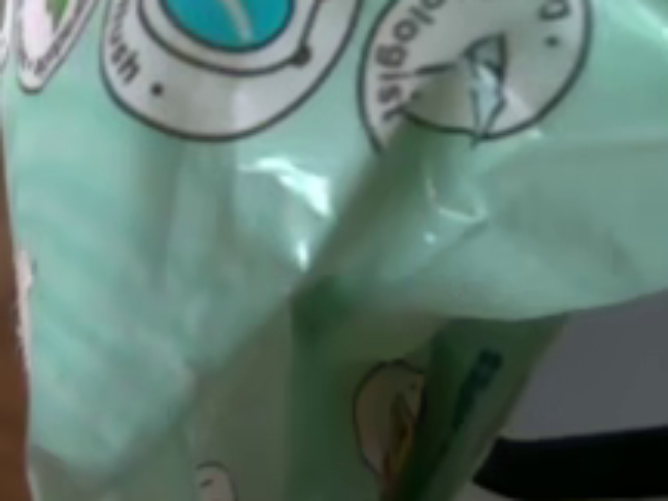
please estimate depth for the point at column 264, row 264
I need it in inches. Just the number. 2.8
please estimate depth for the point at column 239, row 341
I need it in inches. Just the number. 2.7
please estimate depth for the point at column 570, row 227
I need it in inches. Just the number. 2.8
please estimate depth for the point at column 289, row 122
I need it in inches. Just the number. 2.8
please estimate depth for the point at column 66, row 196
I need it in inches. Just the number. 3.0
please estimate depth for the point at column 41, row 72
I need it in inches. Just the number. 3.1
